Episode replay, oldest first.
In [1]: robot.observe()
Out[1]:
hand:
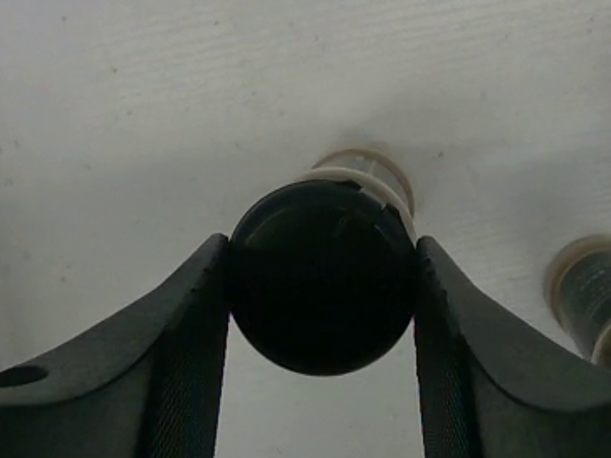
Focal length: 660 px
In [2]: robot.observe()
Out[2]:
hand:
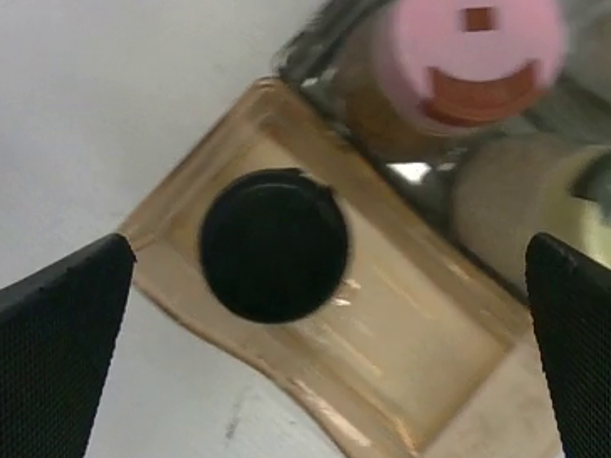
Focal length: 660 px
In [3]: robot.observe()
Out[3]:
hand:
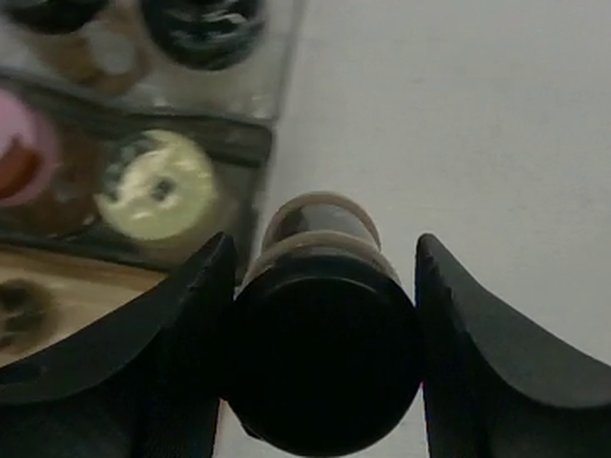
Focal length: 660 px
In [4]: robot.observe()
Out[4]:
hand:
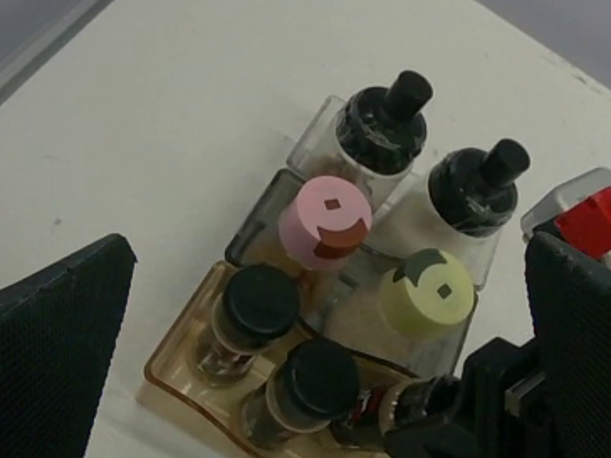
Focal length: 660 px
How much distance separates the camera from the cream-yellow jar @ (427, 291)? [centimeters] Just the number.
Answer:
37.3
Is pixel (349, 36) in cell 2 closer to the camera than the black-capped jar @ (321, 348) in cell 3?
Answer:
No
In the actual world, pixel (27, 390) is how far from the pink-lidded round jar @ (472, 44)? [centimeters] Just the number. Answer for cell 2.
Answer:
12.9
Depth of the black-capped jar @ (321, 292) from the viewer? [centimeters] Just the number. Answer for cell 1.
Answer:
13.4
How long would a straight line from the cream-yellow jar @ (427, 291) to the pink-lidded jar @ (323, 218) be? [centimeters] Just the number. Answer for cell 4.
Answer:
7.2
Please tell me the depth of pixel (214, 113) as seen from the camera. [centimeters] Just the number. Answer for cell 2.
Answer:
27.6
